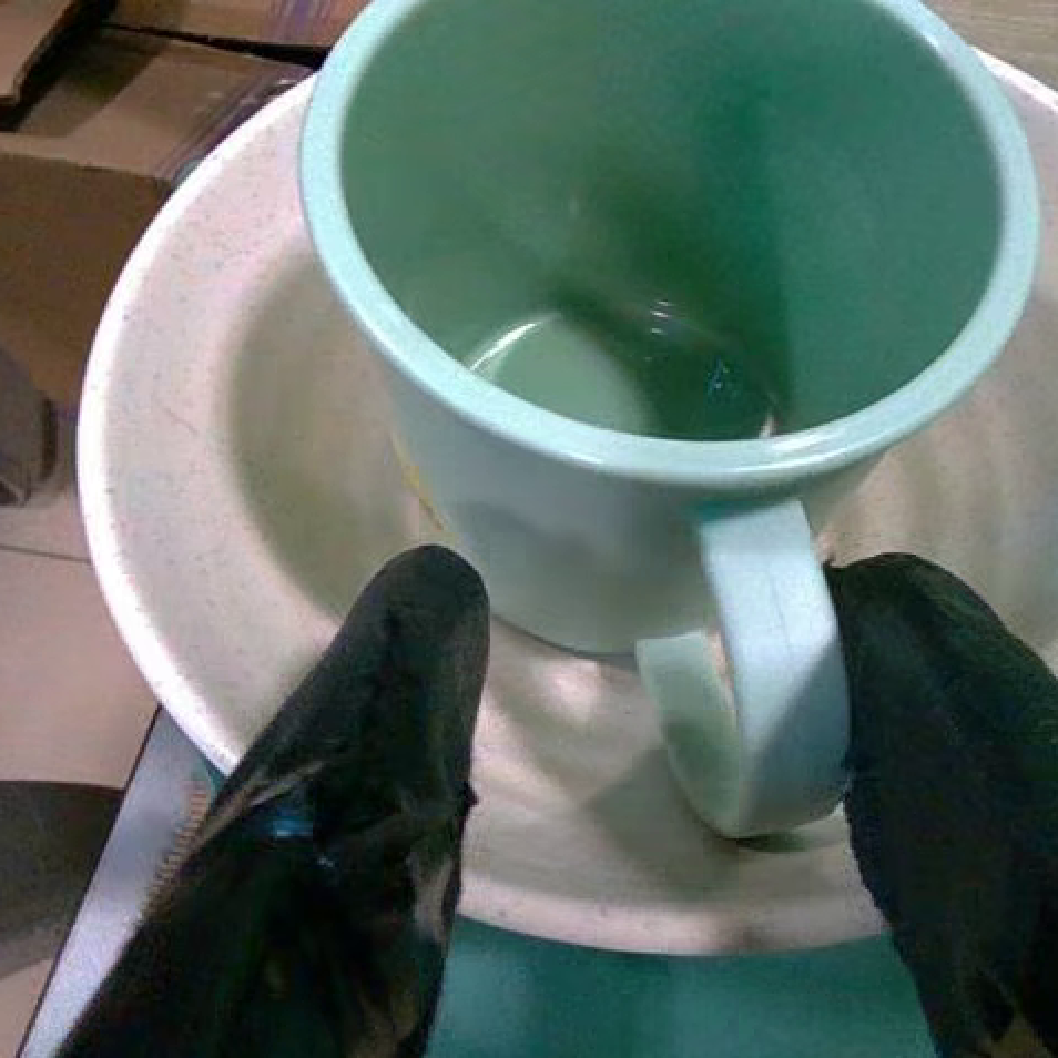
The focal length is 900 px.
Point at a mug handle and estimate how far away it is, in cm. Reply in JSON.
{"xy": [759, 666], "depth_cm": 8.5}
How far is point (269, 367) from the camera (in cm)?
13.9
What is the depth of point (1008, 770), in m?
0.063
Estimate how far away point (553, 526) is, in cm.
10.5
